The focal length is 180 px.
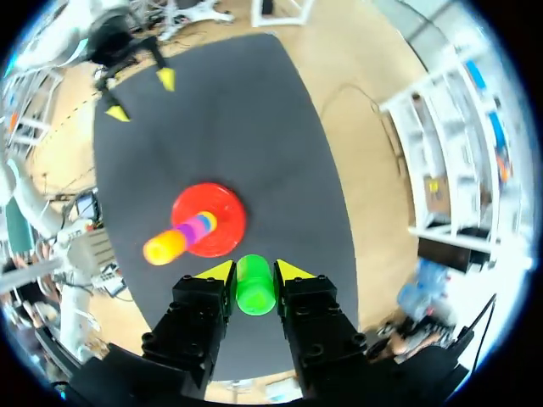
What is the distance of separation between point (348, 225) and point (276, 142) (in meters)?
0.28

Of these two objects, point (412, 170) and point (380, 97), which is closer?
point (412, 170)

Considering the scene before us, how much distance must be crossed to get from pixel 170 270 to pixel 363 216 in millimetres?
1302

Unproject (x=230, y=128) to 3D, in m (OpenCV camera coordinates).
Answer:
(-0.074, -0.168, 0.404)

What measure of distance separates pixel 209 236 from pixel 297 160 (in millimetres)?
268

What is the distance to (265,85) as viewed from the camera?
1.320ft

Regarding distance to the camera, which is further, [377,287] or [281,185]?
[377,287]

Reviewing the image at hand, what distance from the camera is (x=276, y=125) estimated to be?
410 millimetres

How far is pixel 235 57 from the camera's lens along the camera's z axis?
392 millimetres

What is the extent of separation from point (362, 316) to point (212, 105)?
201.6cm

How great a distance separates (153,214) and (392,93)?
2.02 m

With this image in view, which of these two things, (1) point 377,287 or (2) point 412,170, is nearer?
(2) point 412,170

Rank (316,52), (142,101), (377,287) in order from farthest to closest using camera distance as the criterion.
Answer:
(377,287)
(316,52)
(142,101)

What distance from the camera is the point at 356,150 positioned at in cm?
118.2

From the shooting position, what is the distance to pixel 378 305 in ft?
4.19

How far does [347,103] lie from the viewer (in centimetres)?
116.0

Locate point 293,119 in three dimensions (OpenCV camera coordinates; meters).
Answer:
(0.081, -0.197, 0.411)

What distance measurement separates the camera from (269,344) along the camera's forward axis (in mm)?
425

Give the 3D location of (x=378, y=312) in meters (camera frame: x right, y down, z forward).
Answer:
(1.228, 1.196, 1.287)

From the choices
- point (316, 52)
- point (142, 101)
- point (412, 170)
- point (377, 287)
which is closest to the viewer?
point (142, 101)

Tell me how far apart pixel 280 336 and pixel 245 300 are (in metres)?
0.50

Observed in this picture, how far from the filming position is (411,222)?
1219 mm

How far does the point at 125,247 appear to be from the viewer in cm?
39.5
